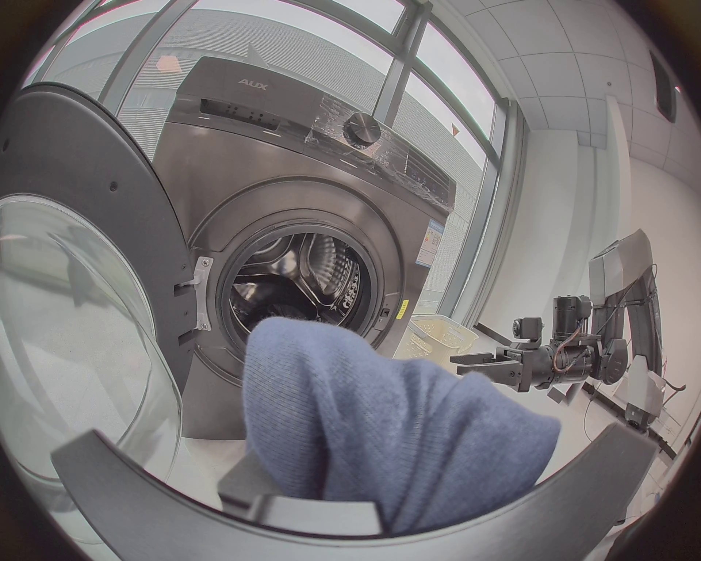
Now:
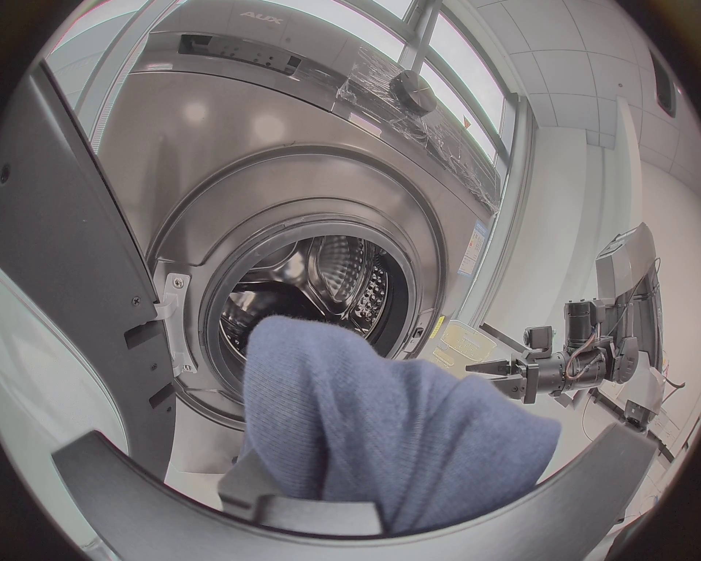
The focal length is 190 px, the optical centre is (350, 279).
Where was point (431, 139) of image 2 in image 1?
[377, 162]
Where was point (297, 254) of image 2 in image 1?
[290, 252]
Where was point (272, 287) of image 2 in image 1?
[270, 280]
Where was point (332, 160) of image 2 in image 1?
[304, 185]
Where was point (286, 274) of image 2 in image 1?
[282, 269]
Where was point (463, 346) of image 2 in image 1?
[448, 339]
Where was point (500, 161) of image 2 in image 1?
[491, 164]
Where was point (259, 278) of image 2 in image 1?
[260, 272]
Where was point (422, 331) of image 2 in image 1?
[389, 312]
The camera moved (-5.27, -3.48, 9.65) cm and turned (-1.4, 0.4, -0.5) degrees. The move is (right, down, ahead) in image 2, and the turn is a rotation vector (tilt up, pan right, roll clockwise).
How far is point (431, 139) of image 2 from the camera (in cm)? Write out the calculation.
In image 1: (377, 162)
Lens distortion: too large to triangulate
Estimated depth ~ 18.8 cm
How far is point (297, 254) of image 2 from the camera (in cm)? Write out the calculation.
In image 1: (290, 252)
Lens distortion: small
Without the rotation = (290, 252) rotated by (1.4, -0.4, 0.5) degrees = (289, 247)
Shift in x = 289 - 297 = -8 px, too small to triangulate
Estimated depth ~ 46.6 cm
